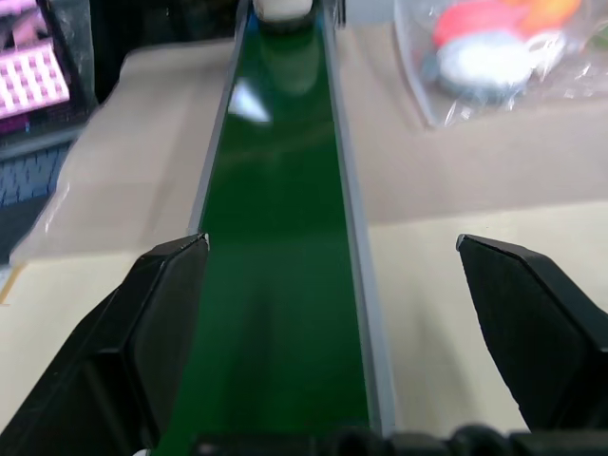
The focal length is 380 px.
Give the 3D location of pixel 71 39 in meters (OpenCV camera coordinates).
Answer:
(-0.343, -0.288, 0.555)

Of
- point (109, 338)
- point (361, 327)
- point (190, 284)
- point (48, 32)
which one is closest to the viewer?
point (109, 338)

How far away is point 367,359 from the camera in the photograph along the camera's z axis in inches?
4.83

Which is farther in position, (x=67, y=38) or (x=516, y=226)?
(x=67, y=38)

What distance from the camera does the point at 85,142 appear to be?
0.37 meters

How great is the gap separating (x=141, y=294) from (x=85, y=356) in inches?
0.54

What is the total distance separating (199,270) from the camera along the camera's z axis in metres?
0.10

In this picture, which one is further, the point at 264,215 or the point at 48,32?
the point at 48,32

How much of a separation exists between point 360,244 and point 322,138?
0.249ft

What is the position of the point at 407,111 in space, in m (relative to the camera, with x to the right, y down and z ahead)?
(0.091, -0.104, 0.324)

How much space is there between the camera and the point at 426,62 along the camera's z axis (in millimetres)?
350

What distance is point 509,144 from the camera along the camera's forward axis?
28.8 cm

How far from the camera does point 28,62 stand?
0.52 meters

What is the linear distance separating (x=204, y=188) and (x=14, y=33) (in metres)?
0.53

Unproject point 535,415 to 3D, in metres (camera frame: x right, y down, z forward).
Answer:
(0.045, 0.036, 0.072)

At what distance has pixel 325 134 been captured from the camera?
202 millimetres

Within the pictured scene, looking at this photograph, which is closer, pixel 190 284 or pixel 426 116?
pixel 190 284

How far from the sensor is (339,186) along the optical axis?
0.17 metres

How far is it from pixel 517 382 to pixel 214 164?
0.541ft

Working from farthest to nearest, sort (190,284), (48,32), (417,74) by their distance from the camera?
(48,32)
(417,74)
(190,284)

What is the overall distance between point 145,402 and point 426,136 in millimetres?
291

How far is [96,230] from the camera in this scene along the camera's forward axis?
0.28m

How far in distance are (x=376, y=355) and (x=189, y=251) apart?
0.07m
